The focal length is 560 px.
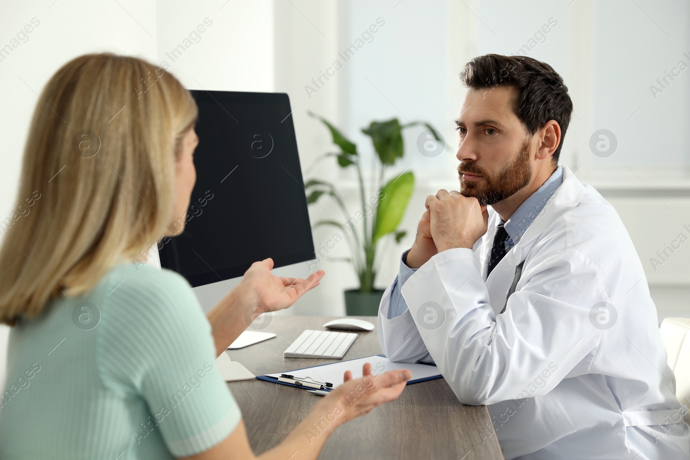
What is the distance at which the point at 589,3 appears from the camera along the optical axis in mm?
3625

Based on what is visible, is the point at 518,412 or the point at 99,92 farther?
the point at 518,412

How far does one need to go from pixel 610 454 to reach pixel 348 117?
3131mm

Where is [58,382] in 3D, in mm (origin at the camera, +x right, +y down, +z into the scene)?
(-305, 162, 597)

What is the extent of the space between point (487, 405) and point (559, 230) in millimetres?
392

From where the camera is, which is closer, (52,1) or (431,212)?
(431,212)

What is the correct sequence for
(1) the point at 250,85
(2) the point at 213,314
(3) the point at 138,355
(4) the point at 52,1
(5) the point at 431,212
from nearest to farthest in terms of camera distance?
(3) the point at 138,355 < (2) the point at 213,314 < (5) the point at 431,212 < (4) the point at 52,1 < (1) the point at 250,85

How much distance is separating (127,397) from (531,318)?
28.8 inches

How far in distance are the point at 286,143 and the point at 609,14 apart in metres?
3.14

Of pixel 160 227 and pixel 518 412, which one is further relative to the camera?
pixel 518 412

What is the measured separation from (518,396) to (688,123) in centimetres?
342

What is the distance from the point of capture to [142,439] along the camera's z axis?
0.63 m

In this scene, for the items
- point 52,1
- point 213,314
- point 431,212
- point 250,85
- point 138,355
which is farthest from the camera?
point 250,85

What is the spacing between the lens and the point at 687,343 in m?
1.20

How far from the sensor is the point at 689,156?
12.1 feet

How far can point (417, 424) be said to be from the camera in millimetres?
907

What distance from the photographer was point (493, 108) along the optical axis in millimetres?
1404

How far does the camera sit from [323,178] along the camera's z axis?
390cm

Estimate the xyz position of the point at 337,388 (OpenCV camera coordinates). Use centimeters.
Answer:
(-1, 21, 76)

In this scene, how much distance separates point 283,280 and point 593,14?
3.37 metres

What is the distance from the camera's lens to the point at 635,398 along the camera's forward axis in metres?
1.11

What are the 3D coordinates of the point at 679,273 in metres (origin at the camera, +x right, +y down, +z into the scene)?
(2.15, 0.28, 3.62)

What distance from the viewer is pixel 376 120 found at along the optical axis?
3848mm
